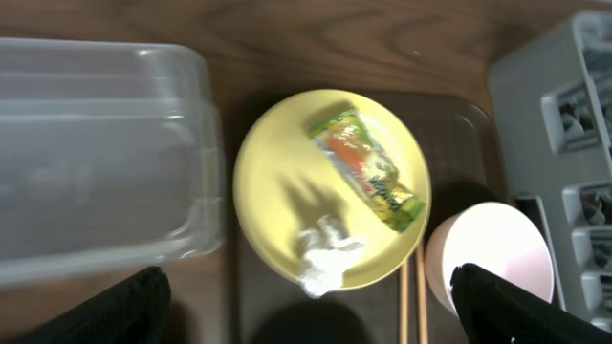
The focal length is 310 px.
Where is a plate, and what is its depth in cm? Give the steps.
Position in the image: (292, 189)
Opposite edges: (234, 172), (429, 203)
Size in the image = sqrt((429 - 234)**2 + (203 - 172)**2) = 197 px
True size ~ 18.6 cm
Depth = focal length * true size / size in the image = 310 * 18.6 / 197 = 29.3 cm
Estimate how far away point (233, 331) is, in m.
0.26
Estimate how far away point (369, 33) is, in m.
0.35
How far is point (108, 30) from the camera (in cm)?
28.2
